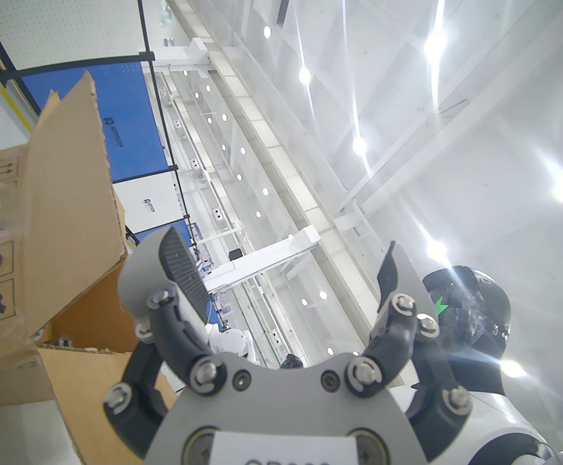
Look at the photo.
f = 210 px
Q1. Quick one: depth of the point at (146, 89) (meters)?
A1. about 1.891 m

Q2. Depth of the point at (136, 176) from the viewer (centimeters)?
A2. about 271.0 cm

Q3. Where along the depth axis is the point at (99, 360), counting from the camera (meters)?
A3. about 0.220 m

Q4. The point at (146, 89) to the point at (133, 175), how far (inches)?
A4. about 47.4 in

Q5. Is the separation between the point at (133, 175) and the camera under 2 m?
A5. no

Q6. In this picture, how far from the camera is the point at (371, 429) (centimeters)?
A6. about 4.8 cm

